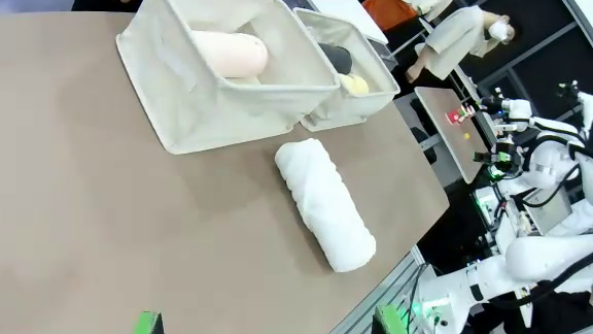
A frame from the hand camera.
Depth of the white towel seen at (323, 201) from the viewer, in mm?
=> That's 540 mm.
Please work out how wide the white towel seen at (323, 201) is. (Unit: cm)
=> Close to 8.1 cm.
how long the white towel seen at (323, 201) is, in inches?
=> It comes to about 8.2 in.
